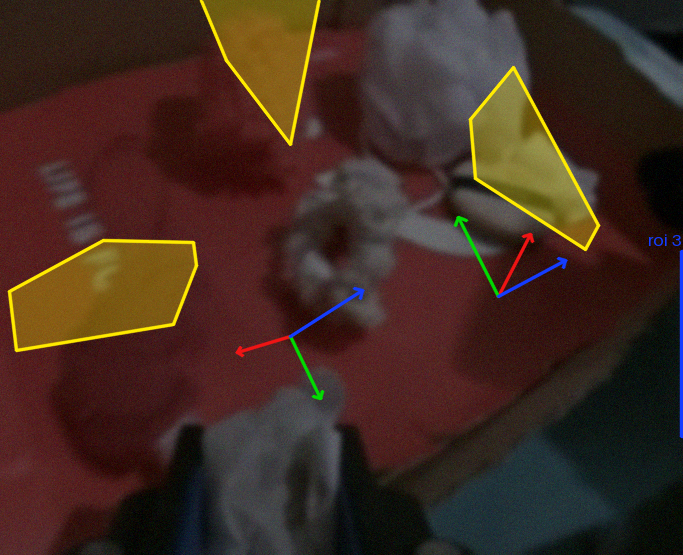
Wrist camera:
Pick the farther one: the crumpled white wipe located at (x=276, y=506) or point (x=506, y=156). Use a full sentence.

Of the crumpled white wipe located at (x=276, y=506) and point (x=506, y=156), the one farther from the camera is point (x=506, y=156).

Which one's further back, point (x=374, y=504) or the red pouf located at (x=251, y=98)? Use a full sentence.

Of point (x=374, y=504) and the red pouf located at (x=251, y=98), the one farther from the camera is the red pouf located at (x=251, y=98).

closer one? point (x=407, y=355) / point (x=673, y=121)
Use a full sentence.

Of point (x=407, y=355) and point (x=673, y=121), the camera is closer to point (x=407, y=355).

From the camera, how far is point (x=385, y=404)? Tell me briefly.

The distance between the lens and point (x=385, y=404) is 0.200 m.

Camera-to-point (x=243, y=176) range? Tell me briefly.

Along the camera's viewing axis, point (x=243, y=176) is 0.250 m out.

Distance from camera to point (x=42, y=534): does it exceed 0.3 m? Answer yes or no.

No.

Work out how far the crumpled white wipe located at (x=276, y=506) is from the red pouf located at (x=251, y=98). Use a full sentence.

The distance of the crumpled white wipe located at (x=276, y=506) from the red pouf located at (x=251, y=98) is about 0.171 m.

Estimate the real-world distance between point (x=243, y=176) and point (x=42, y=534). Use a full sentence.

The vector from point (x=243, y=176) to point (x=42, y=534) has a length of 0.168 m.

